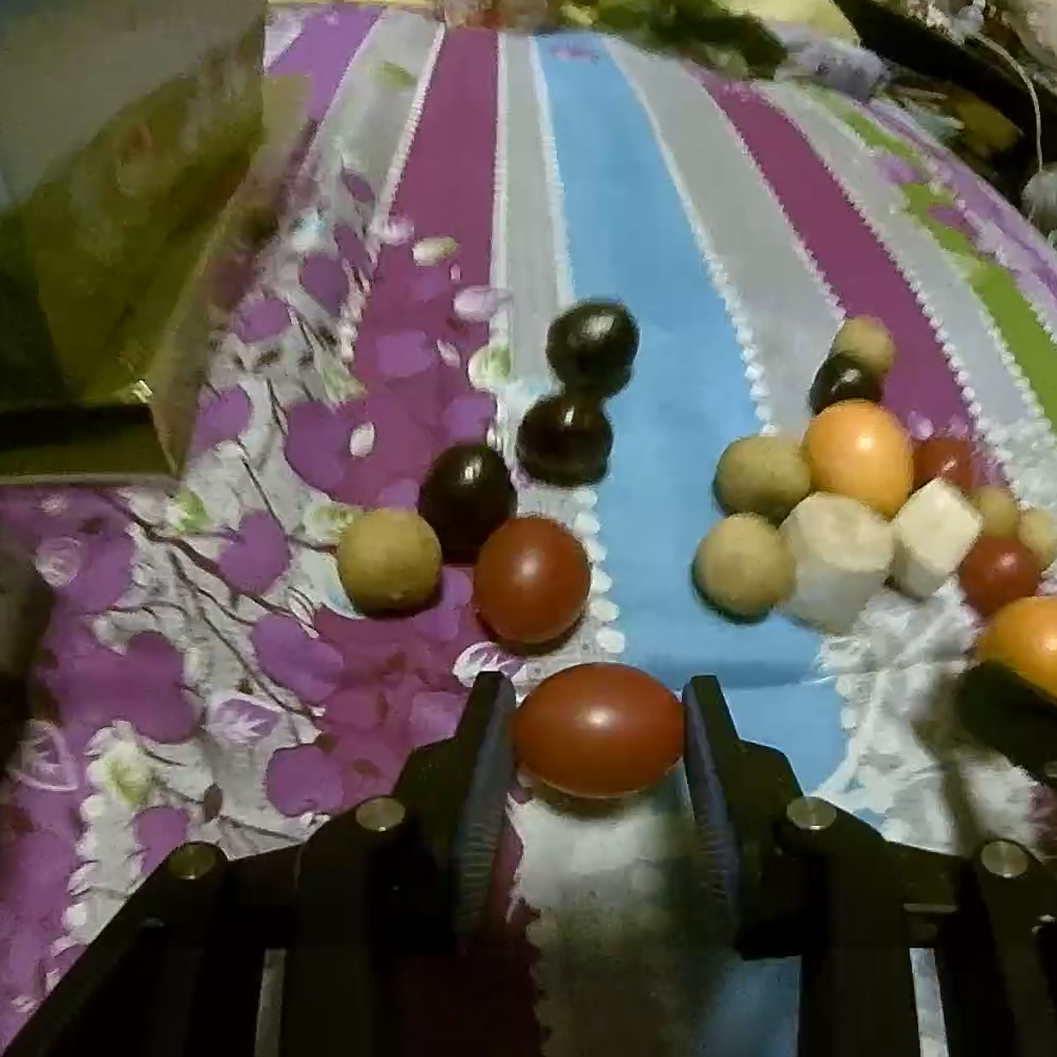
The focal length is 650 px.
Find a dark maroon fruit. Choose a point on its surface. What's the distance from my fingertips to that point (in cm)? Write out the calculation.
Where the fingertips would meet: pixel (605, 698), depth ≈ 13.1 cm
Dark maroon fruit: pixel (470, 496), depth ≈ 14.6 cm
Ahead = object depth − fingertip depth = 14.6 − 13.1 = 1.5 cm
Right of the fingertips ≈ -3.1 cm
Down from the fingertips ≈ -4.2 cm
Straight-line distance = √(ahead² + right² + down²) = √(1.5² + (-3.1)² + (-4.2)²) = 5.4 cm
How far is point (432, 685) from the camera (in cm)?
13.7
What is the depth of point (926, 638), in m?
0.178
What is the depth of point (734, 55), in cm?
45.1
